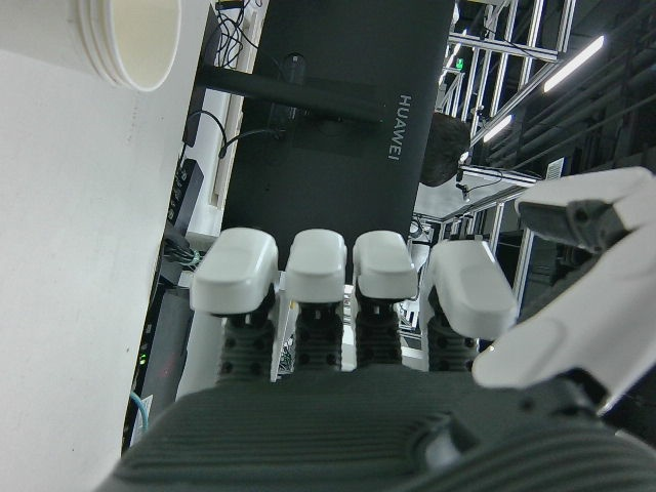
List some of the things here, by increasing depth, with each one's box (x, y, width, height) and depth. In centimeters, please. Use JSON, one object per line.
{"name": "white paper cup", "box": [0, 0, 181, 91], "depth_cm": 27.6}
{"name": "black Huawei monitor", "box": [222, 0, 231, 270], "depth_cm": 79.7}
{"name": "black power strip", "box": [167, 159, 37, 77], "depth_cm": 86.1}

